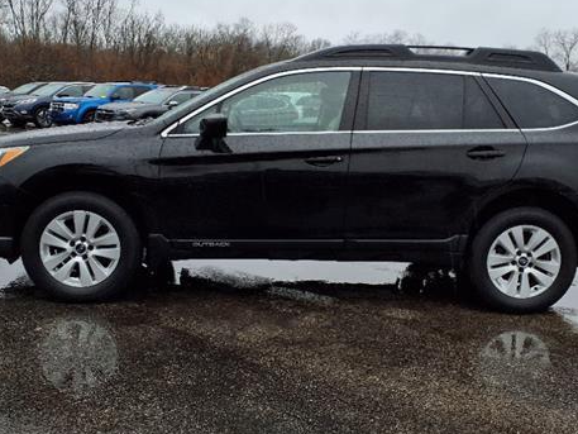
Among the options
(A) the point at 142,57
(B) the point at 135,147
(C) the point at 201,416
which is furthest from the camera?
(A) the point at 142,57

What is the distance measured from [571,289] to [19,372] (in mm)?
4431

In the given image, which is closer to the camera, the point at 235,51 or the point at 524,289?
the point at 524,289

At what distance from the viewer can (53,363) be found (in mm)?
3715

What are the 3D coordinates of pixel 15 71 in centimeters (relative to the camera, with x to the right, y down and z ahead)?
(-1811, -965, 4330)

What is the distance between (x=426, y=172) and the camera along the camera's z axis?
15.2 ft

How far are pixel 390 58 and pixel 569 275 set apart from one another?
2073 mm

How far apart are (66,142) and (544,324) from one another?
3641 mm

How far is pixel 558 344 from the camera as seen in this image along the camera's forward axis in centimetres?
431

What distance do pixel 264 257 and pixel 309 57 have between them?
60.1 inches

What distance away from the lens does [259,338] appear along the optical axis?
420 centimetres

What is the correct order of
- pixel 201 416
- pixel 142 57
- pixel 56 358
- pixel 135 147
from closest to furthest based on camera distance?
pixel 201 416 < pixel 56 358 < pixel 135 147 < pixel 142 57

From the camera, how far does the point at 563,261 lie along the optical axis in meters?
4.79

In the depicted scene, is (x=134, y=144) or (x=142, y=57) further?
(x=142, y=57)

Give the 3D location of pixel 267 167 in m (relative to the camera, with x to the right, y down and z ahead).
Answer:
(-0.15, -0.35, 4.62)

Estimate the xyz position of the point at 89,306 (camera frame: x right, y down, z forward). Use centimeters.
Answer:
(-141, 63, 467)

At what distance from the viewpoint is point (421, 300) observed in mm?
5171

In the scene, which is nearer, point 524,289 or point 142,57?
point 524,289

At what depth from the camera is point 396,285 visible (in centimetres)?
558

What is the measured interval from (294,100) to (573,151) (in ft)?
6.77

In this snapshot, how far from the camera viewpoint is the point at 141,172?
15.2 ft

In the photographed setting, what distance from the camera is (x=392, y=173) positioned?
4645 millimetres

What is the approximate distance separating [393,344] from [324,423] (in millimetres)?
1157
